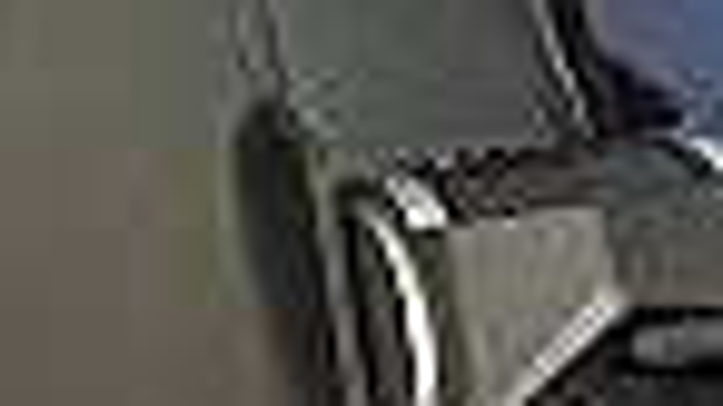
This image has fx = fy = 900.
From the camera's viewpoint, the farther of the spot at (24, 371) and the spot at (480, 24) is the spot at (480, 24).
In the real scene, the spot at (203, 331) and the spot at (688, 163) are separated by 23.5 cm, point to point.
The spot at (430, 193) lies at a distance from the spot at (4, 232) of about 19.0 cm.
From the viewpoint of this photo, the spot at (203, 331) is 41.0 cm away.
